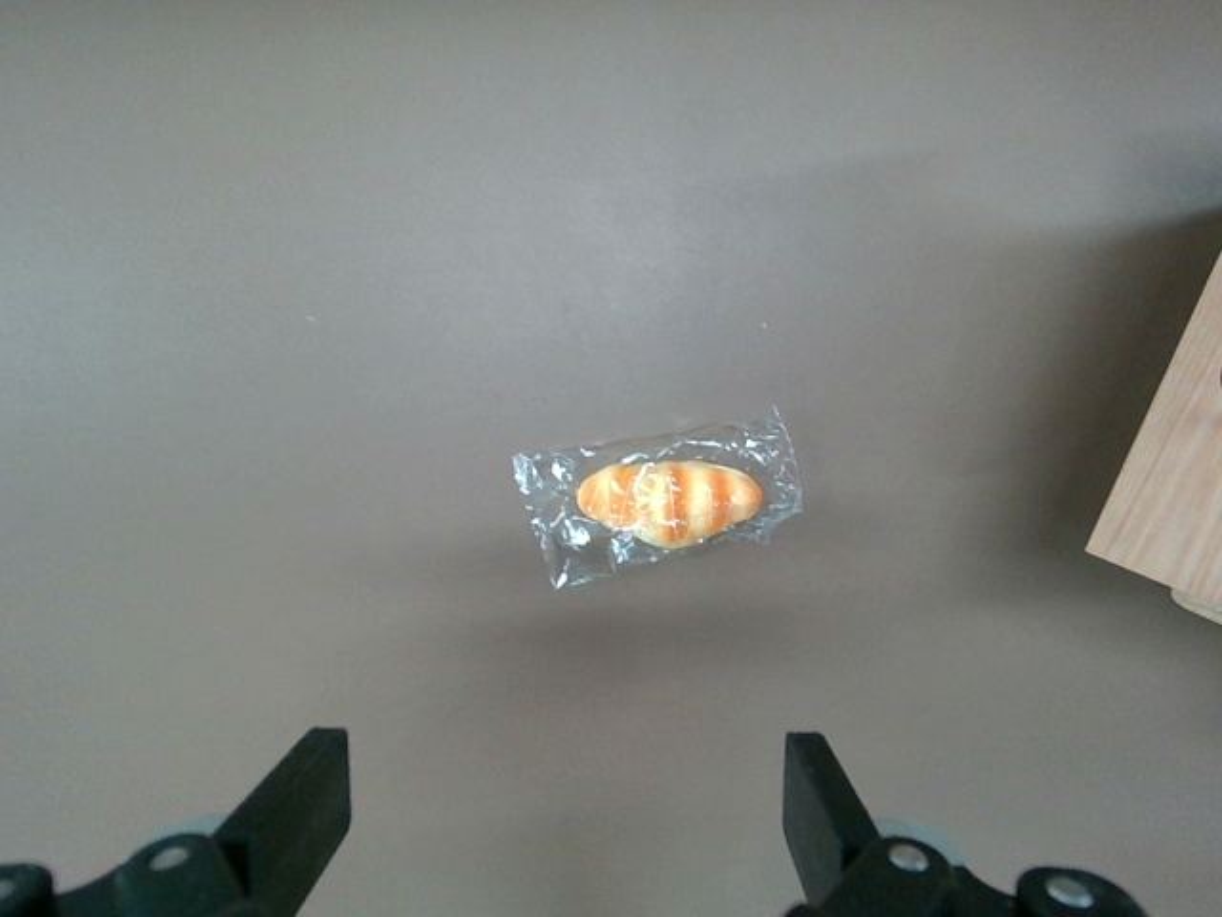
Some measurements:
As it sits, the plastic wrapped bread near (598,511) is 3.4 centimetres tall.
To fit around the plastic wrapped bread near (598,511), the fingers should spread 8.4 centimetres.
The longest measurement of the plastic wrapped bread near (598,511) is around 19.4 centimetres.
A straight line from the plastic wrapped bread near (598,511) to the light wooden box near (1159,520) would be 32.6 centimetres long.
